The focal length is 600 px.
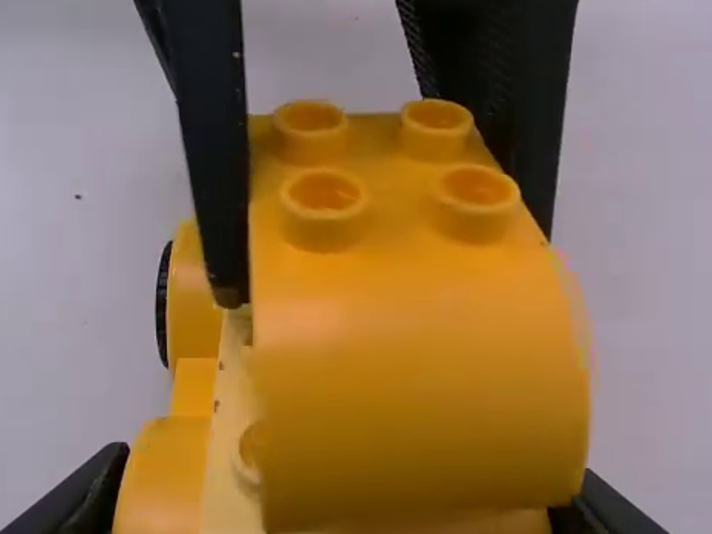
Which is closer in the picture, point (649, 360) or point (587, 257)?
point (649, 360)

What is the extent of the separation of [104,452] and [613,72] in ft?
0.771

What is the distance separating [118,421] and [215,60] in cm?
8.0

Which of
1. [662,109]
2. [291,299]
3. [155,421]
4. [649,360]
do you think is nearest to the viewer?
[291,299]

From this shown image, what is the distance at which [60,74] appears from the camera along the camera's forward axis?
0.212 meters

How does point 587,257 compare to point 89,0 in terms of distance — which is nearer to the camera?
point 587,257

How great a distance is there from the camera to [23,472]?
0.351 ft

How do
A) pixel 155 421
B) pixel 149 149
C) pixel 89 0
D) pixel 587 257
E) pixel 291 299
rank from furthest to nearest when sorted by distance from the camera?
1. pixel 89 0
2. pixel 149 149
3. pixel 587 257
4. pixel 155 421
5. pixel 291 299

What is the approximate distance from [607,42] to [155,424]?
259 millimetres

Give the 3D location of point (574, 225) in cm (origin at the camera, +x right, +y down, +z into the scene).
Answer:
(6.1, -1.2, 17.1)

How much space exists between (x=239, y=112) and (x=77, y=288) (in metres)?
0.093

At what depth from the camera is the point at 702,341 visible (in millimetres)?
143

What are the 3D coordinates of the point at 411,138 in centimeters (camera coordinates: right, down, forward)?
(0.7, -1.6, 7.6)

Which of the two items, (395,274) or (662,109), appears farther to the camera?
(662,109)

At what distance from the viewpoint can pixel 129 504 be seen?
0.232 feet

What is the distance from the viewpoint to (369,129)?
0.268ft

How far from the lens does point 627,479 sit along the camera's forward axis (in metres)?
0.117

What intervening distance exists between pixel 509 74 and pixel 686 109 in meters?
0.185

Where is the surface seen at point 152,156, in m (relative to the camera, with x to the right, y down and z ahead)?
(-0.062, -0.034, 0.179)

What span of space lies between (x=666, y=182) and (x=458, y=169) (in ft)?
0.483

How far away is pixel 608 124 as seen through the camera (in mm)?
212

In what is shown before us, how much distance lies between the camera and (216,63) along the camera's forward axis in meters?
0.065

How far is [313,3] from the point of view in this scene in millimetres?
274
